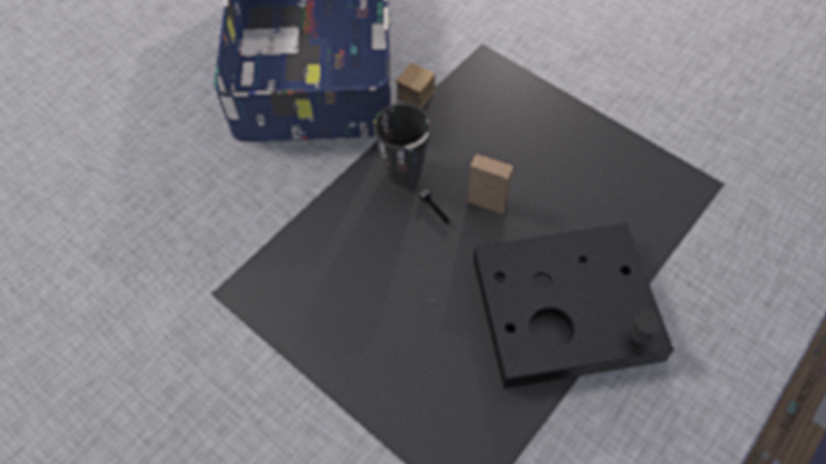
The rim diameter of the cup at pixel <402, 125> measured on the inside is 2 in.
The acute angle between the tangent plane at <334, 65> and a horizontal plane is 0 deg.
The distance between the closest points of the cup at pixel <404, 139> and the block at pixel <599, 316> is 4 in.
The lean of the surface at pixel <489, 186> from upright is 0 deg.
